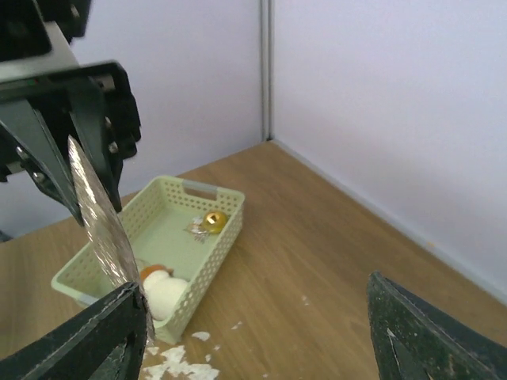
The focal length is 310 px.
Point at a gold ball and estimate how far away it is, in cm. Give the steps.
Pixel: (215, 219)
Endpoints: (207, 231), (221, 211)
Apparent size = √((221 - 207)² + (231 - 211)²) = 24 px
Physical size ≈ 4.7 cm
Depth = focal length · physical size / apparent size = 310 · 4.7 / 24 = 60.7 cm
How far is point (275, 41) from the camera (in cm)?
78.2
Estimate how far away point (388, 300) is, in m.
0.081
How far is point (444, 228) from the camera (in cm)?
58.0
